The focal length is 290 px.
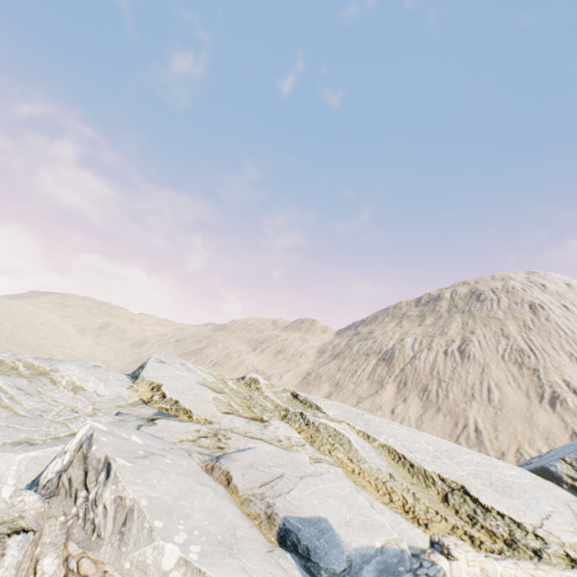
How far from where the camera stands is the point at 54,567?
4119mm

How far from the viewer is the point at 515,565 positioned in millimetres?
6101

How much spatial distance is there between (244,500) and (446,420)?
4237cm

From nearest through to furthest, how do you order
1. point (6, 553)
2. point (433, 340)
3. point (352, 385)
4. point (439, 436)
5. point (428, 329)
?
1. point (6, 553)
2. point (439, 436)
3. point (352, 385)
4. point (433, 340)
5. point (428, 329)

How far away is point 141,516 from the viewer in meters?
4.36

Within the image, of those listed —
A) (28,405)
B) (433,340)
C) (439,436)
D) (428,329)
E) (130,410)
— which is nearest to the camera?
(28,405)

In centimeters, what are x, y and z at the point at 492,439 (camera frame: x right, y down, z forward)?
(2462, 1830, 3488)

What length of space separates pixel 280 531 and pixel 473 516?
799 cm

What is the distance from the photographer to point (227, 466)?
7141 mm

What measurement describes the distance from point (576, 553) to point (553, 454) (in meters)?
10.5

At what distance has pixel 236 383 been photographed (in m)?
15.4

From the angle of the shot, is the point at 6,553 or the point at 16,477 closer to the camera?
the point at 6,553

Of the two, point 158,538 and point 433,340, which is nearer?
point 158,538

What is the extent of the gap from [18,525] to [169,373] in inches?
396

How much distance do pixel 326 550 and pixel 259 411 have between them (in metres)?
7.23

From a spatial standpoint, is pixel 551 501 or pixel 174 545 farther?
pixel 551 501

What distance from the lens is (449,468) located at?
1149 cm

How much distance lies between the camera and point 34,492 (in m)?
4.61

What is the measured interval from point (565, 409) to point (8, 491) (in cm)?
5202

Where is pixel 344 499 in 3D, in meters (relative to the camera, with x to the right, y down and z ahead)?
(1.27, 4.85, 6.60)

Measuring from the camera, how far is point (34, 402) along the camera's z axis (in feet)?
31.2

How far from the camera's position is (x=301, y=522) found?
5.93 metres

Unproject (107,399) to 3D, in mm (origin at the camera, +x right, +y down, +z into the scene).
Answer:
(-6986, 4307, 11133)
